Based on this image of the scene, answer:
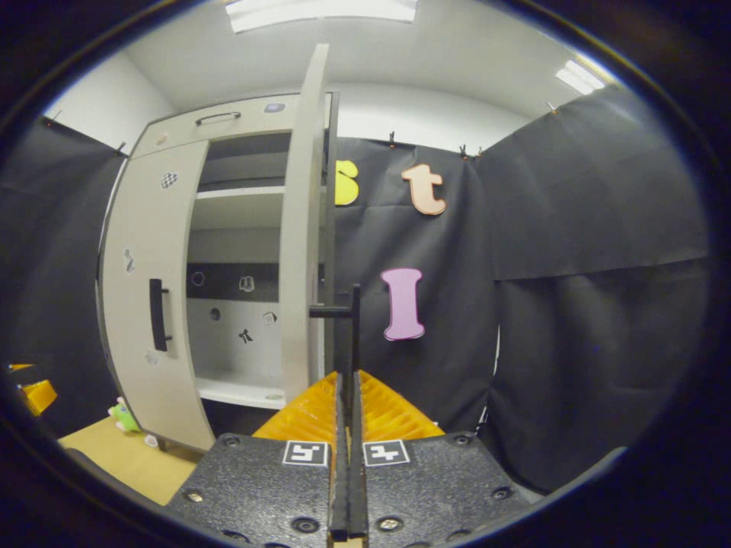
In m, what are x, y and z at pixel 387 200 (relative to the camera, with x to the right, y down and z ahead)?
(0.092, -0.325, 0.911)

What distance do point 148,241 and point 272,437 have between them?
1.505 feet

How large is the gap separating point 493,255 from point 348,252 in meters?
0.598

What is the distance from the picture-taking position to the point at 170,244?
1.046 feet

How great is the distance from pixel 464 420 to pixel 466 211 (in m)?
1.059

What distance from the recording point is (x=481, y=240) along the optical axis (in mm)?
927

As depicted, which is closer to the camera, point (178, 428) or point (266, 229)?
point (178, 428)

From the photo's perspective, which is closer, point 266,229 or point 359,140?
point 266,229

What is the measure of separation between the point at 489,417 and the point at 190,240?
1.427m

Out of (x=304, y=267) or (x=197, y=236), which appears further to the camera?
(x=197, y=236)

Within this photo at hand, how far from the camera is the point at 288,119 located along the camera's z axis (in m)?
0.366

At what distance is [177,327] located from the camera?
1.030ft

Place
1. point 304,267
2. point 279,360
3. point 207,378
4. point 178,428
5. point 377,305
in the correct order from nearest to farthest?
point 304,267
point 178,428
point 207,378
point 279,360
point 377,305

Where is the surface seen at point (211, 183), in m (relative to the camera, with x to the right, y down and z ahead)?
(-0.425, -0.297, 0.540)

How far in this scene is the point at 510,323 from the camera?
819 mm

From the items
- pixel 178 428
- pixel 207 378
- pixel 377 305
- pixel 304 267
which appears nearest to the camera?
pixel 304 267

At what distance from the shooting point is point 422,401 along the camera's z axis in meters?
0.851

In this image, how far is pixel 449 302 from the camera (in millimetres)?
895

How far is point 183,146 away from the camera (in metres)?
0.333

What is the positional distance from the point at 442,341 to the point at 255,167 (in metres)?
0.901

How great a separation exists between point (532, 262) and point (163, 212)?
3.454 feet

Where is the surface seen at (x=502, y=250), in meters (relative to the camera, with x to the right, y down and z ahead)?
(0.552, -0.108, 0.867)

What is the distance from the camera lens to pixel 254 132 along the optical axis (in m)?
0.358
